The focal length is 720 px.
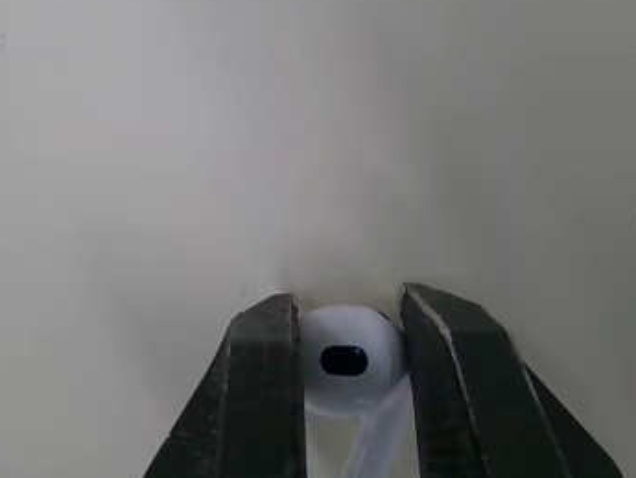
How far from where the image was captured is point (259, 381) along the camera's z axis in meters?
0.074

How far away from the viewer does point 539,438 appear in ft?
0.223

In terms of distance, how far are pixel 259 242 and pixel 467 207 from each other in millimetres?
29

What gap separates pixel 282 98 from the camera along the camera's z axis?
0.318ft

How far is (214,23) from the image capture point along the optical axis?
0.095 metres

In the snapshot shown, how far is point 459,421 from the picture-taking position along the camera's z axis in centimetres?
7.1

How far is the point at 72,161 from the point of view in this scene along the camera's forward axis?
103mm

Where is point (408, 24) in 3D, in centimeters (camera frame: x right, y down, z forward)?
(1.1, -2.7, 9.2)

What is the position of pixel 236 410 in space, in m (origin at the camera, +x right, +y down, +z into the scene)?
(-0.008, 0.017, 0.071)

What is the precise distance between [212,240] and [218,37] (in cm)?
2.8

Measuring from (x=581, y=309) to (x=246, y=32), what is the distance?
0.193ft

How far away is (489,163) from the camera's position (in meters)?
0.096

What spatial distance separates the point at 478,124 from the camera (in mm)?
95

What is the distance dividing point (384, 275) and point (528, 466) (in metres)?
0.041
